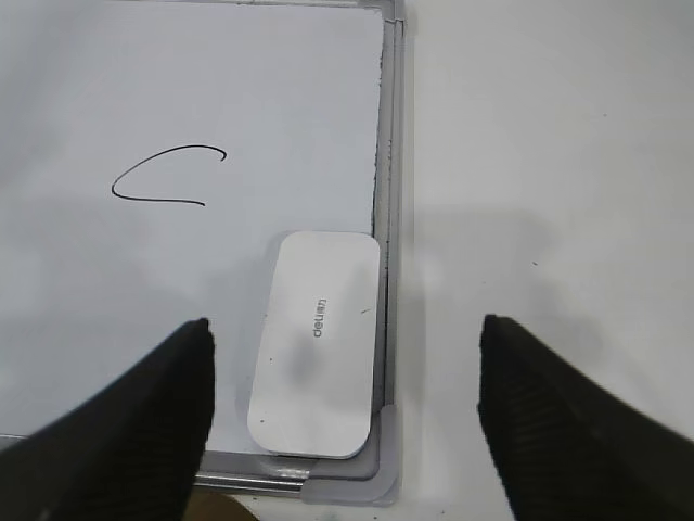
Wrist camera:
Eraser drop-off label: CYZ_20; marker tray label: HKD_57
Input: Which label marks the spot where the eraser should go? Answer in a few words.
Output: CYZ_20
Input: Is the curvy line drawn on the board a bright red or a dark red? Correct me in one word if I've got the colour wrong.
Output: Black
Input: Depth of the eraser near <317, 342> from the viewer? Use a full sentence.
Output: The range from the camera to the eraser near <317, 342> is 28.1 cm.
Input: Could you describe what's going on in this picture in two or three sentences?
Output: A whiteboard with a grey frame has a short curved pen stroke on it, and a white eraser rests near its lower right corner. A plain white surface lies to the right of the board. Two dark gripper fingers reach in from the bottom, and the edge of something brown shows at the bottom left.
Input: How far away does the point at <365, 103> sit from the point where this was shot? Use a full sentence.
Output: The point at <365, 103> is at a depth of 43.6 cm.
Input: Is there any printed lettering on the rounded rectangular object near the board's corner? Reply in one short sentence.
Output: Yes, it has "deli" printed on it.
